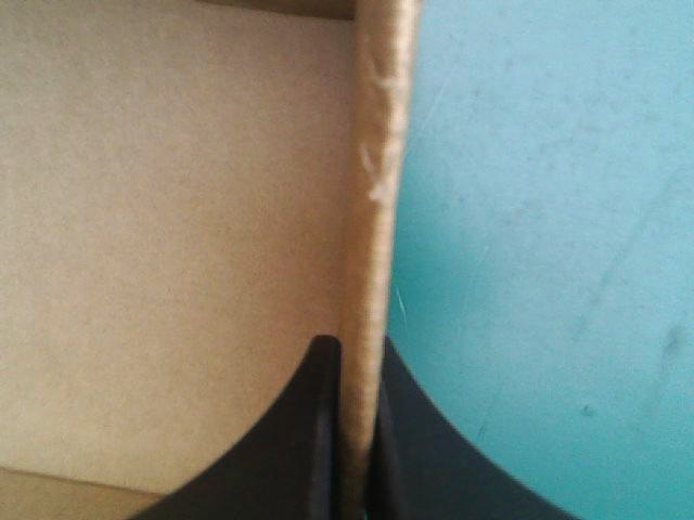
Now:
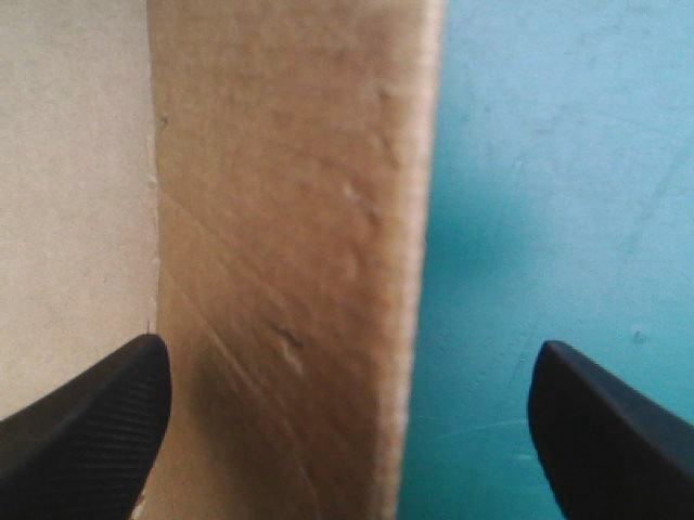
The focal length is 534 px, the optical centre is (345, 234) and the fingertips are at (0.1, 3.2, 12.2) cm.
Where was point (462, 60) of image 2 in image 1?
[443, 157]
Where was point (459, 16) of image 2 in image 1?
[442, 122]
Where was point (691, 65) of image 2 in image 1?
[631, 176]
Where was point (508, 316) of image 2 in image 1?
[473, 385]
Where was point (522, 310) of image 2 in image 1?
[486, 379]
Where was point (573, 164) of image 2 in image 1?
[532, 251]
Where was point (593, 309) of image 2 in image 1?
[548, 382]
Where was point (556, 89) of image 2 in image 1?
[520, 188]
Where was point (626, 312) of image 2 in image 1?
[576, 387]
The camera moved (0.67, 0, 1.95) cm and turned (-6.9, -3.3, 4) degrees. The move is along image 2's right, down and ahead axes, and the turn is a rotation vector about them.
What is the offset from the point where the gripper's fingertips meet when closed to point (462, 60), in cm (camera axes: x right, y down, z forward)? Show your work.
In image 1: (443, 157)
Lens distortion: small, but the point shifts too little to triangulate reliably
Depth ≈ 15.5 cm
Right of the camera = (x − centre x) × depth ÷ focal length = (462 − 345) × 15.5 ÷ 534 = 3.4 cm
Down from the camera = (y − centre y) × depth ÷ focal length = (60 − 234) × 15.5 ÷ 534 = -5.1 cm
From the fingertips = (right, down, depth) − fingertips = (3.4, -5.1, 15.5) − (0.1, 3.2, 12.2) = (3.3, -8.3, 3.3) cm
Between the fingers? no
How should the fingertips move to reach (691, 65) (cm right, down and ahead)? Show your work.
In image 1: (631, 176)
Lens distortion: small
With the camera's turn undone = (631, 176) rotated by (6.9, 3.3, -4) degrees = (672, 84)
Shift in x = 672 − 691 = -19 px
Pixels from centre = 672 − 345 = 327 px
Depth = (focal length × move right − pixels from centre × move ahead) ÷ shift = (534 × 0.67 − 327 × 1.95) ÷ (-19) = (357.78 − 637.65) ÷ (-19) = -279.87 ÷ (-19) = 14.7 cm
Right of the camera = (x − centre x) × depth ÷ focal length = (691 − 345) × 14.7 ÷ 534 = 9.5 cm
Down from the camera = (y − centre y) × depth ÷ focal length = (65 − 234) × 14.7 ÷ 534 = -4.7 cm
From the fingertips = (right, down, depth) − fingertips = (9.5, -4.7, 14.7) − (0.1, 3.2, 12.2) = (9.4, -7.9, 2.5) cm
Between the fingers? no
